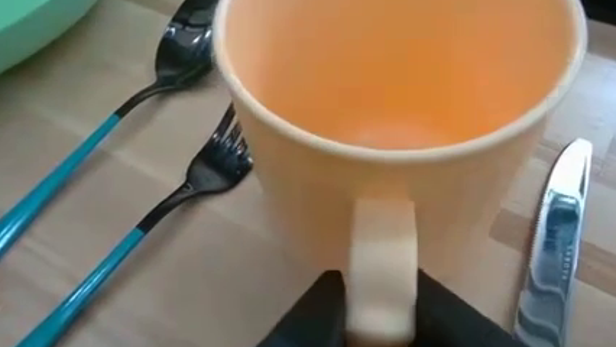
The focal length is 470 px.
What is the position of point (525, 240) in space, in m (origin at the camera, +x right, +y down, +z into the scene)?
(0.080, 0.025, 0.167)

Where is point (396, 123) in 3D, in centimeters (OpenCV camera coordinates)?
(3.1, -1.7, 16.5)

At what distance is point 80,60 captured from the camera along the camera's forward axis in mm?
261

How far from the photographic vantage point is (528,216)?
6.82 inches

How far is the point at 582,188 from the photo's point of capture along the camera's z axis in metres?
0.175

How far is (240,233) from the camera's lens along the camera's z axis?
0.605 ft

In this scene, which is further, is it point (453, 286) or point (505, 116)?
point (453, 286)

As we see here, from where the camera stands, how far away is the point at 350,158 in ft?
0.292

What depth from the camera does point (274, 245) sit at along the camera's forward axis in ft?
0.589

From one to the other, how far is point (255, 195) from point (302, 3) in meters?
0.085

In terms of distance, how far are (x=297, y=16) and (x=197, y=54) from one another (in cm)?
10.7

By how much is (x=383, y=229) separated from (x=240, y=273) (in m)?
0.094

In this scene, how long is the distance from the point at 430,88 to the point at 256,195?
82mm

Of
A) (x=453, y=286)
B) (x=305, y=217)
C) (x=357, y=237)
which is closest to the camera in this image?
(x=357, y=237)

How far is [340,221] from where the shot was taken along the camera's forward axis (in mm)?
109

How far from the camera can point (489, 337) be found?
0.067 meters

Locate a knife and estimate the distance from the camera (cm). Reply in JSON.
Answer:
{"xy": [553, 247], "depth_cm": 16.2}

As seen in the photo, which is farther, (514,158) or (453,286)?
(453,286)
